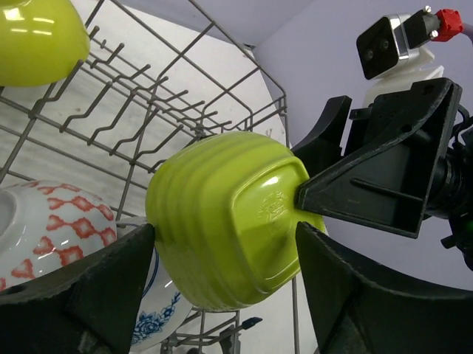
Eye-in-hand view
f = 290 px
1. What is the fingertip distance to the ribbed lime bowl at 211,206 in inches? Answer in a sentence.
The gap is 0.9 inches.
